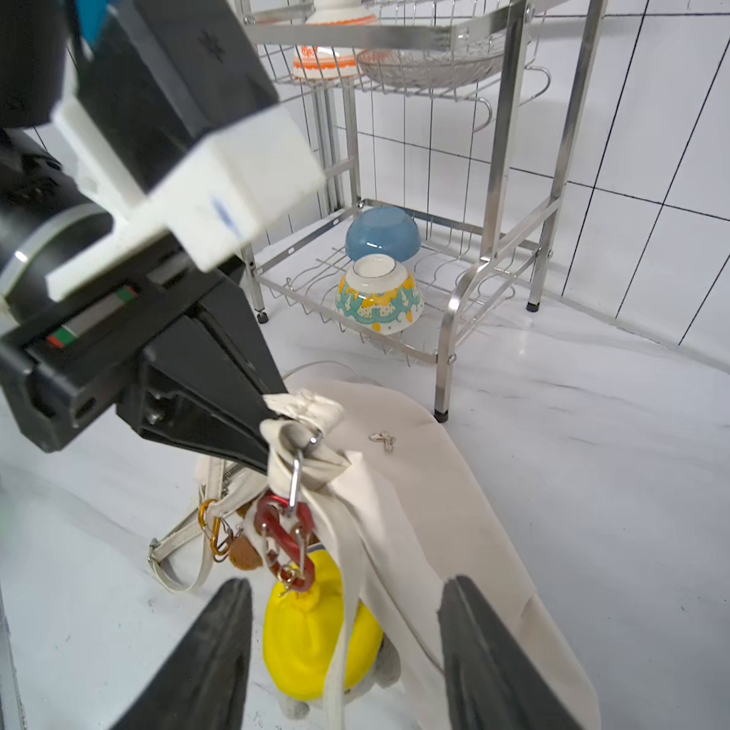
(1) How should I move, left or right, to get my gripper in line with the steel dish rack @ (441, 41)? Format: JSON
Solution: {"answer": "right"}
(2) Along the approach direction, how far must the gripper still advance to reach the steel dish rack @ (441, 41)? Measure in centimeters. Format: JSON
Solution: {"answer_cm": 24.2}
